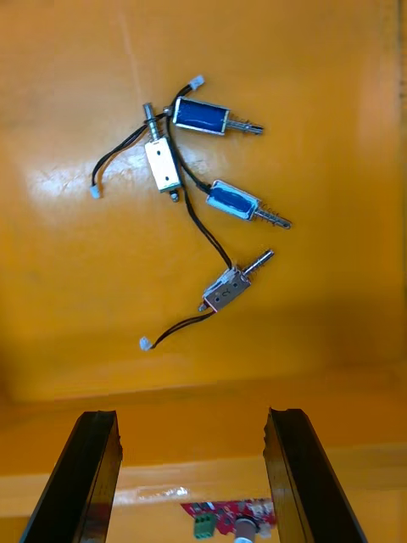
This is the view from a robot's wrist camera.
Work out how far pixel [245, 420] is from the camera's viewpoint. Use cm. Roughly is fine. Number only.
21
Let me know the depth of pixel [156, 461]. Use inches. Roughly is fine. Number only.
7
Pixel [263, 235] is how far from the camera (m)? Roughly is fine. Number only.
0.22
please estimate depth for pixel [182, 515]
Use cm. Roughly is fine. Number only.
28
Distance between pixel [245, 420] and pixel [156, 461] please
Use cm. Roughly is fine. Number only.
6
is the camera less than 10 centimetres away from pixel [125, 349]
Nope.
